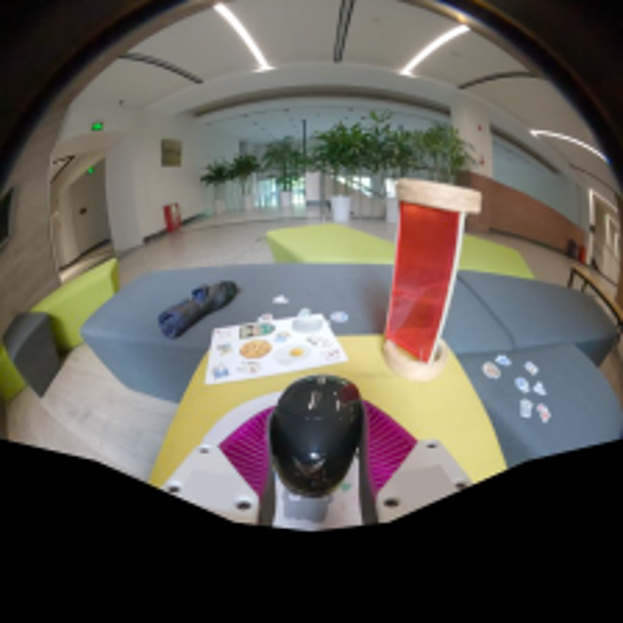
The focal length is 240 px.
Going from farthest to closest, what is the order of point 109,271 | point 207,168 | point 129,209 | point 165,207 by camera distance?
point 207,168 → point 165,207 → point 129,209 → point 109,271

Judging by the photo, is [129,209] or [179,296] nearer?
[179,296]

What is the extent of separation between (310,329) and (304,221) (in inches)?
149.60

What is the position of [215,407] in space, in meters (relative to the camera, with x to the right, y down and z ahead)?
(-0.123, 0.123, 0.275)

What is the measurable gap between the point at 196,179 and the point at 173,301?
19.796 ft

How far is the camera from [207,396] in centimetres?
29.1

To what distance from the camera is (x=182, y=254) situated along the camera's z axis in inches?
107.35

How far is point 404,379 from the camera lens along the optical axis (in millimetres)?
306

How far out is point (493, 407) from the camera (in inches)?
11.44

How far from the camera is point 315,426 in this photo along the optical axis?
0.110 m

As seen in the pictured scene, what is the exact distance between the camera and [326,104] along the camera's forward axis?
4.359 metres

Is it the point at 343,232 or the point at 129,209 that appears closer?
the point at 343,232

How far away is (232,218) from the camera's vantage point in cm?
475.5

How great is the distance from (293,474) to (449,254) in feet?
0.826

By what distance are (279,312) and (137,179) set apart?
15.888 ft

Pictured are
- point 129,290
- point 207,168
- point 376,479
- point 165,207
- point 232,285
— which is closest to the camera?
point 376,479

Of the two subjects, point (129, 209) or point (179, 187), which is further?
point (179, 187)

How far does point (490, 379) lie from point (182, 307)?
658 mm

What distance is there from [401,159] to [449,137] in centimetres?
101.5

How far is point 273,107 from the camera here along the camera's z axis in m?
4.411

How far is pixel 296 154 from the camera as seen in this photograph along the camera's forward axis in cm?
496.4

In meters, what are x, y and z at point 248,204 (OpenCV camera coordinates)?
(-1.602, -2.708, 5.642)

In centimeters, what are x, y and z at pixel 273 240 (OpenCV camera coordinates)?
(-19.5, -36.2, 120.9)
